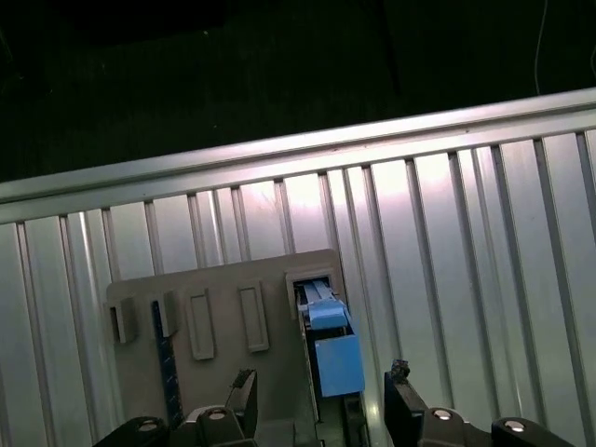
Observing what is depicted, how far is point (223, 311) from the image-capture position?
0.32 metres

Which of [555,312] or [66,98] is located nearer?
[555,312]

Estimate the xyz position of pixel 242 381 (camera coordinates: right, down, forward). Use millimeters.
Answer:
(-20, 55, 132)

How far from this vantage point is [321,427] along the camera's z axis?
174mm

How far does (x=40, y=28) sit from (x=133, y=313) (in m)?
1.26

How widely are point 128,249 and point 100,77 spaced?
1050 millimetres

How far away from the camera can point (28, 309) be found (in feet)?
1.07

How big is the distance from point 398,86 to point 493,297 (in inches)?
37.61

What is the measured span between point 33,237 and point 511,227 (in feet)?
1.41

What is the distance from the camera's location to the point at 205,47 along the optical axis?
1.14m

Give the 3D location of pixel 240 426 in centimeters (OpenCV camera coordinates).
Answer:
(-1.7, 6.0, 11.0)

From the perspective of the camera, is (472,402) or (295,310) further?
(472,402)

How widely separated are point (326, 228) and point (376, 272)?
5.9 cm

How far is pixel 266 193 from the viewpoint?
1.081ft

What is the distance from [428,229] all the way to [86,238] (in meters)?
0.31

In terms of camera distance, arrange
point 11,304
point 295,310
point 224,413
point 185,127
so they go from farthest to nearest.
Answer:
point 185,127
point 11,304
point 295,310
point 224,413

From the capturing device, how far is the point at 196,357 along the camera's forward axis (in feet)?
1.01

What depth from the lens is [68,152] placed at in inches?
44.71

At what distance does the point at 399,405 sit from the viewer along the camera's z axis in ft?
0.40

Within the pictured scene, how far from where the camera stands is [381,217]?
0.33 m

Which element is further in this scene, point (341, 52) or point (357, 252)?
point (341, 52)

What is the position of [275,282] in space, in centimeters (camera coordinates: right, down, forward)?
(-2.0, 4.8, 32.0)

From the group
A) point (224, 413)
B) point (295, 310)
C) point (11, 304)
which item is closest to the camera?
point (224, 413)
